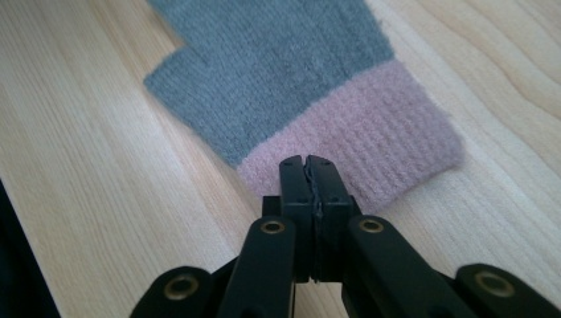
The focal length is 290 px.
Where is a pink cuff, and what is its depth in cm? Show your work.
Pixel: (371, 146)
Edges: (314, 104), (383, 207)
Span in the image = √((383 - 314)² + (207 - 104)²) = 124 px
True span ≈ 5.1 cm
Depth = focal length × true span / span in the image = 290 × 5.1 / 124 = 11.9 cm
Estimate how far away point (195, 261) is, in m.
0.125
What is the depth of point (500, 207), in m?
0.119
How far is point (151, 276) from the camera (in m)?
0.126
